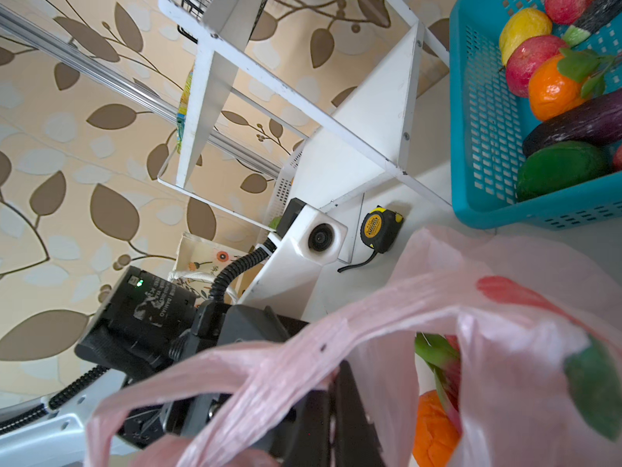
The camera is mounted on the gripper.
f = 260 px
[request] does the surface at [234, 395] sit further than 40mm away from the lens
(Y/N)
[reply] Y
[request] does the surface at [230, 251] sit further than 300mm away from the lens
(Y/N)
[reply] Y
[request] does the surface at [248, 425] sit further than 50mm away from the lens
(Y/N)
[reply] Y
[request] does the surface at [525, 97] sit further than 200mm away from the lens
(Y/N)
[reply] Y
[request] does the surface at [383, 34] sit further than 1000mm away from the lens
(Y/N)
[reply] N
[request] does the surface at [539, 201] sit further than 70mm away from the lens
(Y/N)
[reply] Y
